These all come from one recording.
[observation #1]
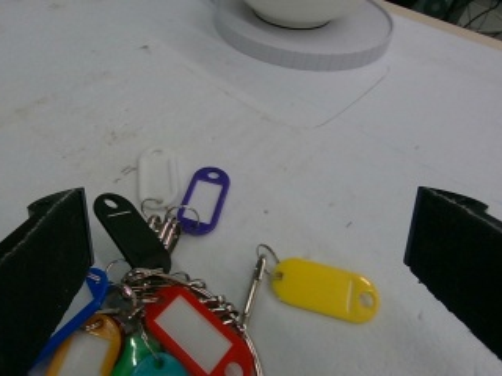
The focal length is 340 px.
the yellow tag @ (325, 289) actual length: 4.8cm
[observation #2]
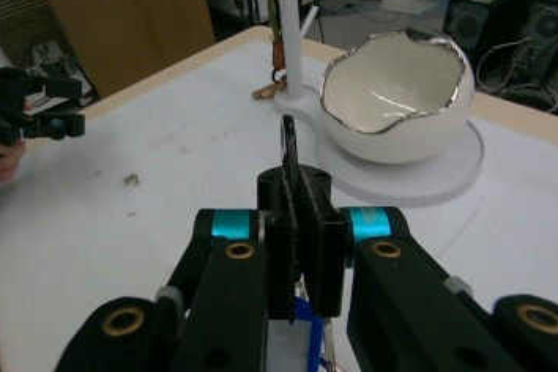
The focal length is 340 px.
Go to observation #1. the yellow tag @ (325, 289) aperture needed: 2.2cm
